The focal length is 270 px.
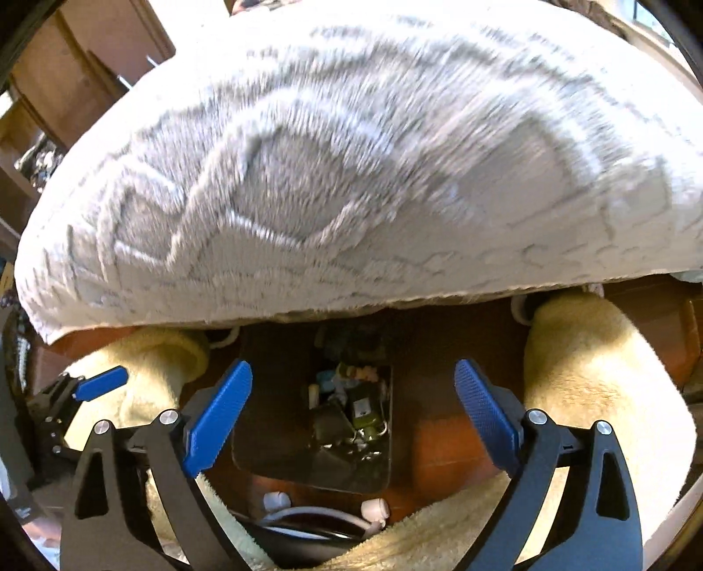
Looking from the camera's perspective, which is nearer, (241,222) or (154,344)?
(241,222)

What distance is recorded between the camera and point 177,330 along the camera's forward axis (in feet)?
1.376

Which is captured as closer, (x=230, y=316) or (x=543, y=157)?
(x=543, y=157)

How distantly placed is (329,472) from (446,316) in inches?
14.69

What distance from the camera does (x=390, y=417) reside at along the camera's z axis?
0.437 m

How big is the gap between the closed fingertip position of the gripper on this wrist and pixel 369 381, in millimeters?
359

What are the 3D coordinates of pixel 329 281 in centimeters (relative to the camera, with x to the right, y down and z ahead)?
(-1.3, -0.5, 15.8)

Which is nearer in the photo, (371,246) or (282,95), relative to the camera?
(282,95)

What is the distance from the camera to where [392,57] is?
72 millimetres

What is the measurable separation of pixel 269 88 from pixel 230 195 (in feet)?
0.160

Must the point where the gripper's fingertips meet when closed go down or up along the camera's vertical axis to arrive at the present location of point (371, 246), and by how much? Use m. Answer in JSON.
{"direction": "up", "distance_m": 0.057}

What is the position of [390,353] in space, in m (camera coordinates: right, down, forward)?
(0.072, 0.118, 0.485)

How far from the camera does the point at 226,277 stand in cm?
15.3

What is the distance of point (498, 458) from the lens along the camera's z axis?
65 millimetres

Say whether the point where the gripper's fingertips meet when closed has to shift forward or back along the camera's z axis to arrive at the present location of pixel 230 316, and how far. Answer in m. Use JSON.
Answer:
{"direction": "forward", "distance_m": 0.081}

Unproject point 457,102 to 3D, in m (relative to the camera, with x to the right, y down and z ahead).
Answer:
(0.038, -0.067, 0.075)

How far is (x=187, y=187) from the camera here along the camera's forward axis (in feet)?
0.337

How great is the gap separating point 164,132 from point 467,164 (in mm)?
137

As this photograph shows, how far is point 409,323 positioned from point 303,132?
45.8 centimetres

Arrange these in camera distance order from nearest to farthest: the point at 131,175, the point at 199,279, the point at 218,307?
the point at 131,175 < the point at 199,279 < the point at 218,307

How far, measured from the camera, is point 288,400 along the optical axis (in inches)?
19.49

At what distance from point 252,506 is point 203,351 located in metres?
0.354

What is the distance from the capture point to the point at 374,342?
48.9cm

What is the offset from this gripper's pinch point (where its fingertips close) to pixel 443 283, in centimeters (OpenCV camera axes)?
(5.6, -4.0, 3.3)

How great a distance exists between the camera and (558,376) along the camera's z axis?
25.4 centimetres

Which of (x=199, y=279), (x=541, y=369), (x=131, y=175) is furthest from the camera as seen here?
(x=541, y=369)

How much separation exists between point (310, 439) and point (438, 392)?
255 mm
